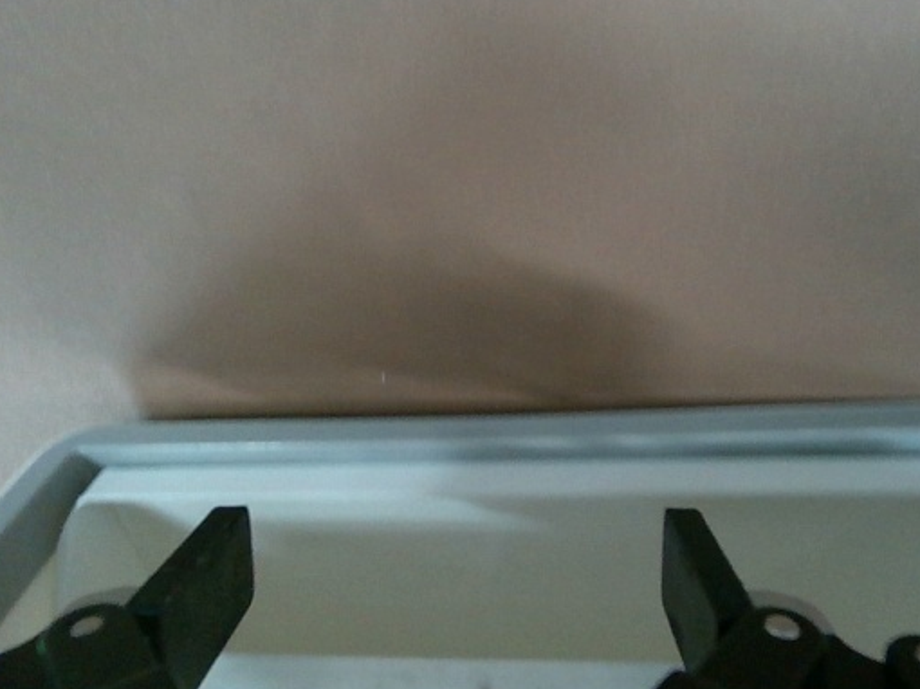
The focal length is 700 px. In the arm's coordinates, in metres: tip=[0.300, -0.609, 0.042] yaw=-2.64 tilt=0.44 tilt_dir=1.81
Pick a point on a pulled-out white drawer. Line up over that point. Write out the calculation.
Pulled-out white drawer: at (531, 437)
Where the gripper would land: (457, 548)
Offset right in the image ≈ 0.013 m
Offset up in the image ≈ 0.002 m
Image right, in the arm's axes = (cos(yaw), sin(yaw)) = (cos(-2.64), sin(-2.64)) = (-0.877, -0.481)
Image up, in the arm's axes = (-sin(yaw), cos(yaw)) = (0.481, -0.877)
Move = offset right · image right + offset up · image up = 0.013 · (-0.877, -0.481) + 0.002 · (0.481, -0.877) = (-0.010, -0.008) m
Target = tip + move = (0.300, -0.609) + (-0.010, -0.008) = (0.290, -0.617) m
Distance to move = √((-0.010)² + (-0.008)²) = 0.013 m
Lined up before moving (within 0.02 m)? 0.013 < 0.02, so yes
